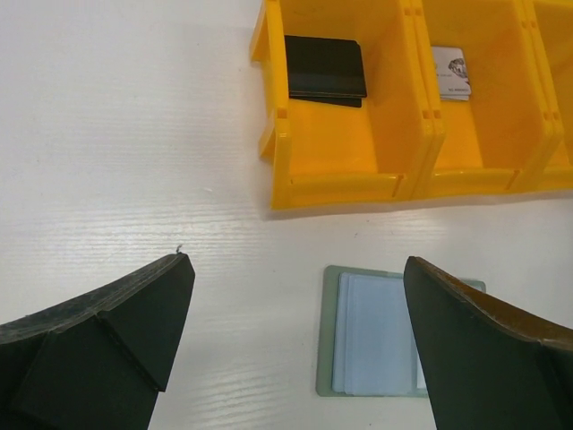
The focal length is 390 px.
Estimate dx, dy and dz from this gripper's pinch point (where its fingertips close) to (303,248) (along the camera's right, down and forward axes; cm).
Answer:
(1.0, 1.0, 17.9)

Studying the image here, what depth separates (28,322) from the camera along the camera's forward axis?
84 millimetres

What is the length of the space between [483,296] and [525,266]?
34.1 cm

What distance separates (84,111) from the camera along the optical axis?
0.308 m

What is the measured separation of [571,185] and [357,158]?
0.227 meters

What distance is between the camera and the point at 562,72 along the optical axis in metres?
0.418

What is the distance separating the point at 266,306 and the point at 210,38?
0.775 feet

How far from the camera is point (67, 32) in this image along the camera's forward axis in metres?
0.317

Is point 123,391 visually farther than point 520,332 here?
Yes

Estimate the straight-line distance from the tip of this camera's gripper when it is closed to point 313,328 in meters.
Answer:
0.184

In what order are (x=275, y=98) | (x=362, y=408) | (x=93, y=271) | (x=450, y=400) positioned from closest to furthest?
(x=450, y=400) < (x=275, y=98) < (x=93, y=271) < (x=362, y=408)

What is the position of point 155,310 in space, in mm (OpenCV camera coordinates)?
(-39, 28, 117)

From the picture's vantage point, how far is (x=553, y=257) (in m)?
0.389

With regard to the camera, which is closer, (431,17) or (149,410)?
(149,410)

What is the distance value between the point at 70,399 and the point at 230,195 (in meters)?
0.250

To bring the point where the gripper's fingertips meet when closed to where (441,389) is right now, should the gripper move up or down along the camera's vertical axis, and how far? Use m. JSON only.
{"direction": "down", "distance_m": 0.029}

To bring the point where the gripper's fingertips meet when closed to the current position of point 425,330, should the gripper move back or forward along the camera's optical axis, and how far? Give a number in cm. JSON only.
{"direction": "back", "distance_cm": 3.2}

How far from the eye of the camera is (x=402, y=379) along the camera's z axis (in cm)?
32.0

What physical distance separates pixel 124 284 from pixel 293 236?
8.79 inches

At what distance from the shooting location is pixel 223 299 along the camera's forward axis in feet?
1.000

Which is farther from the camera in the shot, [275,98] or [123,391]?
[275,98]

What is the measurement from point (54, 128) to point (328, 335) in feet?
0.873

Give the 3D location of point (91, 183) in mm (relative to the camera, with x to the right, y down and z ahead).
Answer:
(-146, -24, 299)

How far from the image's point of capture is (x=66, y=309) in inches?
3.64

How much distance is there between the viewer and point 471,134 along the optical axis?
15.40 inches

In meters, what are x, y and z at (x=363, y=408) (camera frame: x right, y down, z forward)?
(0.064, 0.160, 0.313)

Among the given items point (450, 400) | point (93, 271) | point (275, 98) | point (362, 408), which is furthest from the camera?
point (362, 408)
